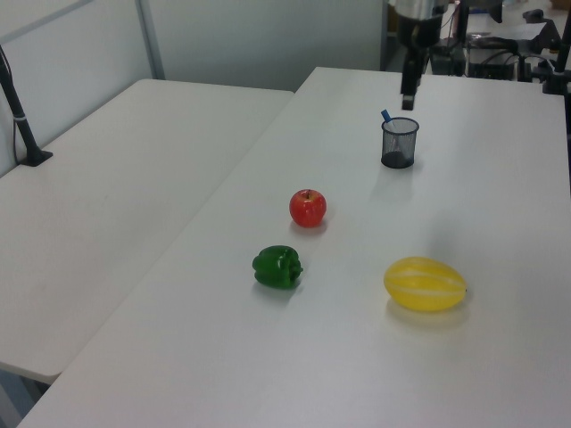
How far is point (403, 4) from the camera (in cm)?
88.9
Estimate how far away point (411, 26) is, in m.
0.909
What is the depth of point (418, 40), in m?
0.921
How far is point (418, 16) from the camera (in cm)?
88.6
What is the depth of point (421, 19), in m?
0.901
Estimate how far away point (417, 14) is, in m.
0.885
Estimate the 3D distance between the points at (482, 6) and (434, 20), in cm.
13.4
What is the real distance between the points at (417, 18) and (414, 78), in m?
0.098
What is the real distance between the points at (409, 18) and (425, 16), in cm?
3.3
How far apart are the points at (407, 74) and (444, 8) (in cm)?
11.8
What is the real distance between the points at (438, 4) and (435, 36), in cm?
6.1
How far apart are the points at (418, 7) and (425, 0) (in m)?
0.015
